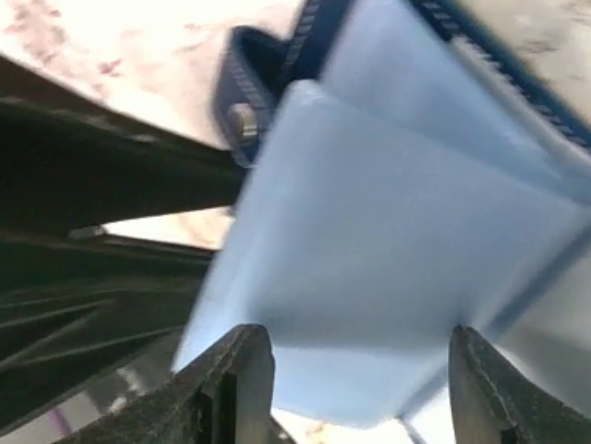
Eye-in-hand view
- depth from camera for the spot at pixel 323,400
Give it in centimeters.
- 16.0 cm.
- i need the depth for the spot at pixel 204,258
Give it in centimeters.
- 14.9 cm.
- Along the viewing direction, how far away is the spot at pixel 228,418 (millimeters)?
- 108 mm.
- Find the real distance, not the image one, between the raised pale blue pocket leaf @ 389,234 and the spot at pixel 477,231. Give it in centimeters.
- 1.7 cm.
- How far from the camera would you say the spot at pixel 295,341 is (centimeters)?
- 14.7 cm.
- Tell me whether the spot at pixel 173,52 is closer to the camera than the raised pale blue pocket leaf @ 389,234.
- Nope.
